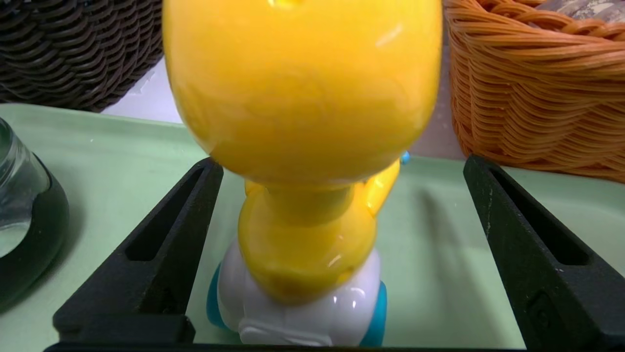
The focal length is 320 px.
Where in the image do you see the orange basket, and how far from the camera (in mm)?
(537, 98), 109 mm

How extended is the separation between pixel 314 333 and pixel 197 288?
0.224 ft

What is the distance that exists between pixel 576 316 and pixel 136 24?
272 millimetres

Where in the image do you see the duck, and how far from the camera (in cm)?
(302,98), 4.9 cm

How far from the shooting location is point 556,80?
97 millimetres

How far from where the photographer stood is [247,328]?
3.59 inches

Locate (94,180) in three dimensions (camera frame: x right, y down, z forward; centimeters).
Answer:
(-12.7, 0.0, 18.1)

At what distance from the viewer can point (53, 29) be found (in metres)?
0.16

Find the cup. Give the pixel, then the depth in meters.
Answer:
[24,220], 0.117 meters

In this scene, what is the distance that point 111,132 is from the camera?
0.20 m

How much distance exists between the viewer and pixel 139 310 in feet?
0.22

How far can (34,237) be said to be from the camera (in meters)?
0.12

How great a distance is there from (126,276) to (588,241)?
186mm

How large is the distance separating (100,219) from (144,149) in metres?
0.05

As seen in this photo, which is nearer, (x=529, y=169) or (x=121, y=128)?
(x=529, y=169)

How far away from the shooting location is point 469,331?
0.399 ft

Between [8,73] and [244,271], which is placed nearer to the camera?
[244,271]

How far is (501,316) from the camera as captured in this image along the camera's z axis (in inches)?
4.95

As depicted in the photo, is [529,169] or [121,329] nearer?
[121,329]

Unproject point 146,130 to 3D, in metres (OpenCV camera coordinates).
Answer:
(-0.106, -0.031, 0.199)
